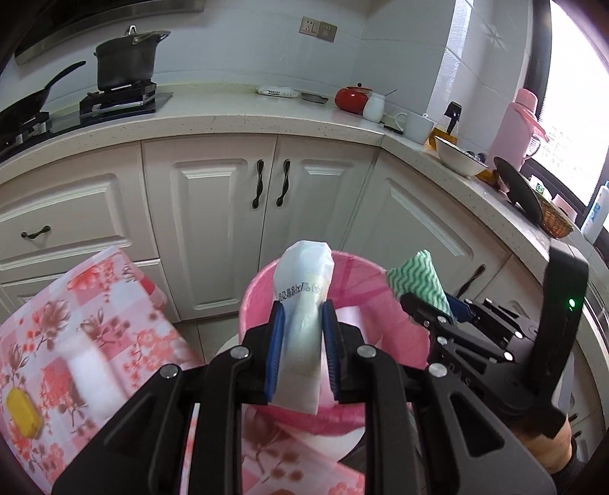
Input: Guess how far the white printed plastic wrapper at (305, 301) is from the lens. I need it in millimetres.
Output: About 118 mm
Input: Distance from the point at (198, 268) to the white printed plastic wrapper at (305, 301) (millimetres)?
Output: About 604 mm
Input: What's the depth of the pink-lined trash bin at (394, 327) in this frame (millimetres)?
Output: About 322 mm
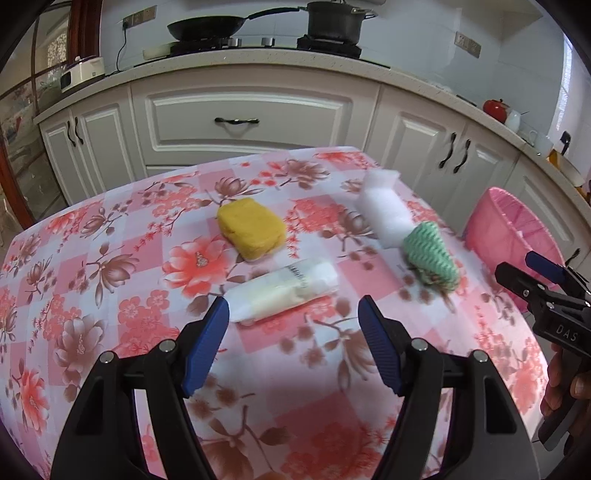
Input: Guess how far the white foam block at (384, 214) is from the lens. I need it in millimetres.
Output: About 255 mm
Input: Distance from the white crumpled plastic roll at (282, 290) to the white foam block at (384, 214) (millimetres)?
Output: About 160 mm
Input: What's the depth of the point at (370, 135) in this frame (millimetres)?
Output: About 558 mm
